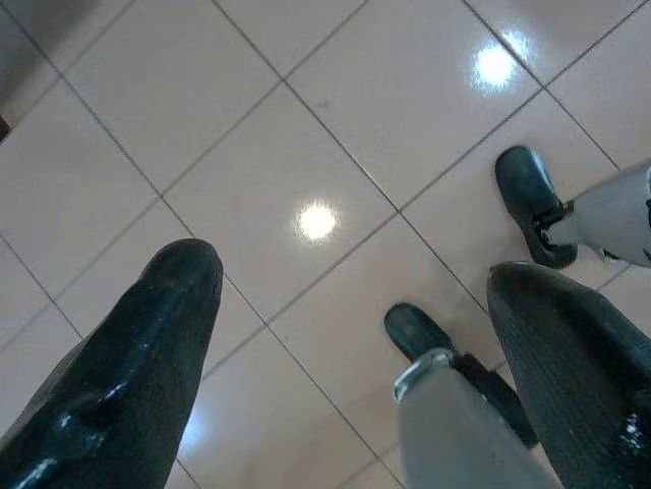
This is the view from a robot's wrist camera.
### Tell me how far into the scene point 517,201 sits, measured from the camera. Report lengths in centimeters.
62.0 centimeters

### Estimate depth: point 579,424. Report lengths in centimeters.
6.6 centimeters

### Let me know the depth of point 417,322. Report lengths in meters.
0.658 meters

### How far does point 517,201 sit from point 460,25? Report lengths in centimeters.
28.4 centimeters

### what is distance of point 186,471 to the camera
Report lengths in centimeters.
77.5 centimeters

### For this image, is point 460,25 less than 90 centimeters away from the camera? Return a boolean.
true

